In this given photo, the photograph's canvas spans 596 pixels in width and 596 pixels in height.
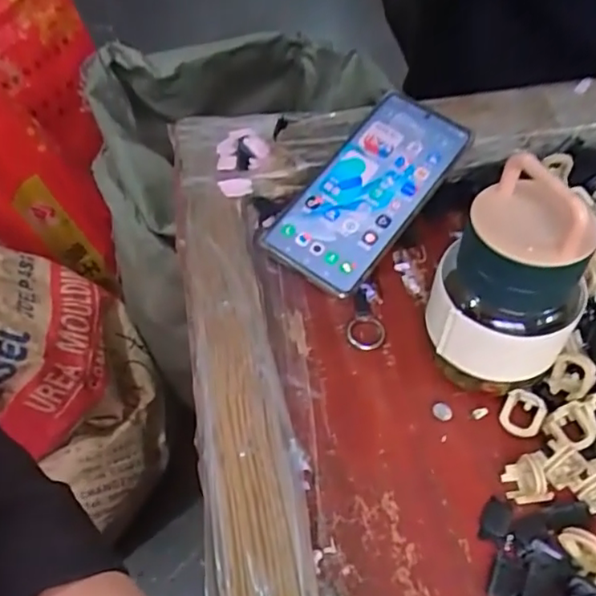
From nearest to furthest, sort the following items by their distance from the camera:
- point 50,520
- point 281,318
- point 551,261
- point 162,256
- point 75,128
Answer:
point 50,520, point 551,261, point 281,318, point 162,256, point 75,128

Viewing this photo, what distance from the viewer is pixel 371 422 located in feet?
1.100

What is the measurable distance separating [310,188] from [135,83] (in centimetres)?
47.5

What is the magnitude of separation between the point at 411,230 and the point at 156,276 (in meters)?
0.431

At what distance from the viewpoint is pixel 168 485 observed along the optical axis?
3.004ft

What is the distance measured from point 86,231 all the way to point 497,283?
2.558 ft

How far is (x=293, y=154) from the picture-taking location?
44.4 cm

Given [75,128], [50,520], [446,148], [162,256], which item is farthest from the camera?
[75,128]

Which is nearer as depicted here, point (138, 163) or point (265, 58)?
point (138, 163)

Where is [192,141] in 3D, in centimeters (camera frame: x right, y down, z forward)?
(-8.5, -12.5, 48.0)

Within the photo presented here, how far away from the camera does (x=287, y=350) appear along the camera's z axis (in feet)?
1.215

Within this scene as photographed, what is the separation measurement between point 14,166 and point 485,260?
0.688 m

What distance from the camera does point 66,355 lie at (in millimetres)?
773

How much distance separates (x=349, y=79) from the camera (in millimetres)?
835

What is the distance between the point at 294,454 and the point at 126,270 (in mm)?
591

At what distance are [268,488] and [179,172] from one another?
0.261 m

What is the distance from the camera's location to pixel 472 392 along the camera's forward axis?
0.342 metres

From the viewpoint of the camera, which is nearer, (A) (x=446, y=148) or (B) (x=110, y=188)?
(A) (x=446, y=148)

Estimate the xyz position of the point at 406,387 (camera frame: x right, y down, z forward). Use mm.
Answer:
(64, 53, 348)

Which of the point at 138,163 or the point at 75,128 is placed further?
the point at 75,128

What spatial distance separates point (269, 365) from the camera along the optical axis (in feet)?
1.109

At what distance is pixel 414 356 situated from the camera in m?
0.362

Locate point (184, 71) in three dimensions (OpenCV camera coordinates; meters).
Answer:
(-0.146, -0.292, 0.779)
